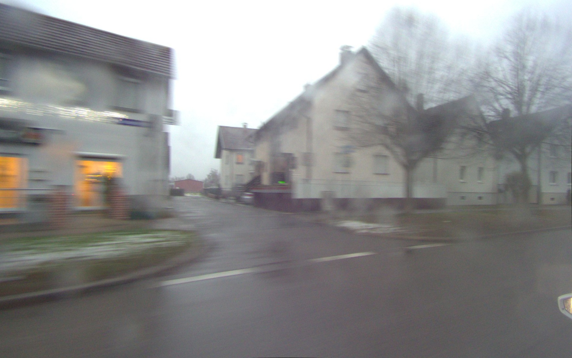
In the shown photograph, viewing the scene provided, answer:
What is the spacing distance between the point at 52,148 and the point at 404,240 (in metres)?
13.5

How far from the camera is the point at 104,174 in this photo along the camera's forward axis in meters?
11.8

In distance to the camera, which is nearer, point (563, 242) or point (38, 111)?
point (563, 242)

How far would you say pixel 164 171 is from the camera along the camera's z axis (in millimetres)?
13954

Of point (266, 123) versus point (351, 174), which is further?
point (266, 123)

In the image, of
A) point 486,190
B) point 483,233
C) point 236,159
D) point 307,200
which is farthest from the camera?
point 236,159

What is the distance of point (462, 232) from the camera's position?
30.4 ft

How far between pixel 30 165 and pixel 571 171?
46457 mm

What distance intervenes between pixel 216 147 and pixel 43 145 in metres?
35.7

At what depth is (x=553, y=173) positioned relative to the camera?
102 feet

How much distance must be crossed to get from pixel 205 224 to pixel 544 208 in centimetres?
1960

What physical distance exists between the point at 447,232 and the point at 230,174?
110 feet

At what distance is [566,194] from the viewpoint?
30422 millimetres

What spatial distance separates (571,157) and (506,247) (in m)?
36.3

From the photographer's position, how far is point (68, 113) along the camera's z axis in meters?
12.0

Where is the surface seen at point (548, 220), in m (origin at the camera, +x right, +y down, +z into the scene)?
(11.12, 1.59, 12.52)

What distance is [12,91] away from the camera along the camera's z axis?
11.0 m

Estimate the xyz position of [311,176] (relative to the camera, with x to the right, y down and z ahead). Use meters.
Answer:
(1.25, -0.24, 15.76)

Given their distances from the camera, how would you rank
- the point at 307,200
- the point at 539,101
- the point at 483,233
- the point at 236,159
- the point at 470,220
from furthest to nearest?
the point at 236,159, the point at 539,101, the point at 307,200, the point at 470,220, the point at 483,233

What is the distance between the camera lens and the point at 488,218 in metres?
11.8

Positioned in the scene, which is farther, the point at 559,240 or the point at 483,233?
the point at 483,233

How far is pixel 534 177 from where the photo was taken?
3025 cm

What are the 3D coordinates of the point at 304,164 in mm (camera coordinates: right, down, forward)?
(834, -820, 15234)
